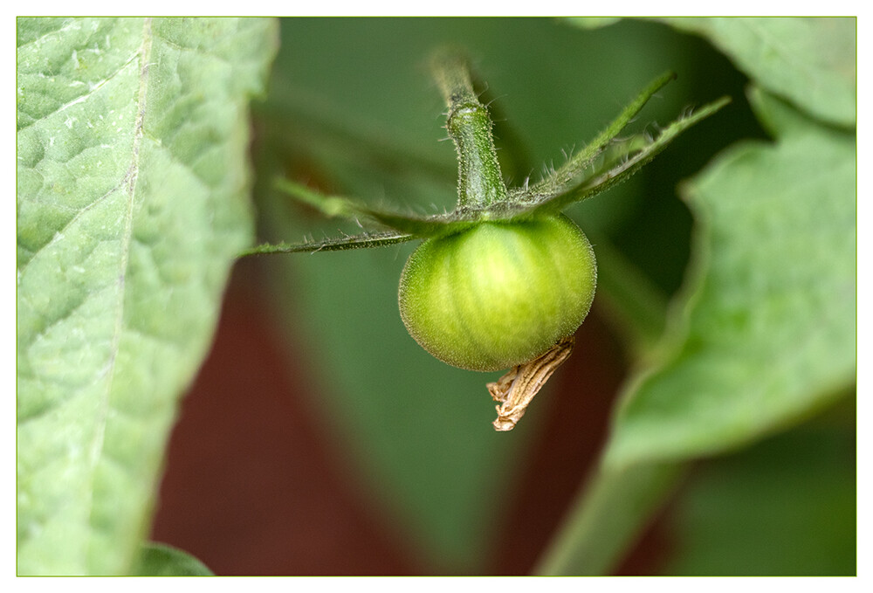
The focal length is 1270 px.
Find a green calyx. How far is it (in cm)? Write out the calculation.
Pixel: (490, 177)
Edges: (242, 254), (727, 100)
Span in pixels = √((727 − 242)² + (254 − 100)²) = 509 px
Physical span ≈ 3.2 cm
Depth = focal length × physical span ÷ span in pixels = 1270 × 3.2 ÷ 509 = 8.0 cm
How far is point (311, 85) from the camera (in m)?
0.12
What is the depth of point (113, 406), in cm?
8.4
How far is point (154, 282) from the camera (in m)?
0.09
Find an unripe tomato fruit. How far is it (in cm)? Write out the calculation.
Pixel: (498, 292)
Edges: (402, 318), (594, 264)
Span in pixels = √((594 − 402)² + (318 − 264)²) = 199 px
Physical span ≈ 1.2 cm
Depth = focal length × physical span ÷ span in pixels = 1270 × 1.2 ÷ 199 = 7.7 cm
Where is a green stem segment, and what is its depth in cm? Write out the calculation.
Pixel: (470, 134)
Edges: (449, 52), (487, 206)
Span in pixels = √((487 − 449)² + (206 − 52)²) = 159 px
Physical span ≈ 1.0 cm
Depth = focal length × physical span ÷ span in pixels = 1270 × 1.0 ÷ 159 = 8.0 cm
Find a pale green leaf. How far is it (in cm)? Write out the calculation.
Pixel: (120, 258)
Edges: (72, 573), (155, 23)
Span in pixels = √((155 − 72)² + (573 − 23)²) = 556 px
Physical span ≈ 3.8 cm
Depth = focal length × physical span ÷ span in pixels = 1270 × 3.8 ÷ 556 = 8.7 cm
